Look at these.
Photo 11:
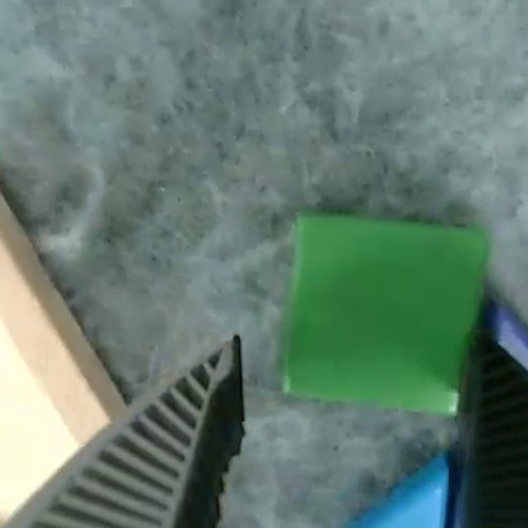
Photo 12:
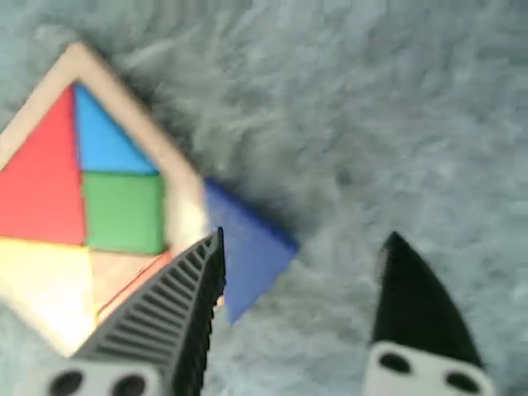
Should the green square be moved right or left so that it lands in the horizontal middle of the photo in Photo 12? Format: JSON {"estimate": "right"}
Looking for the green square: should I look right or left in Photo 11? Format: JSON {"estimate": "right"}
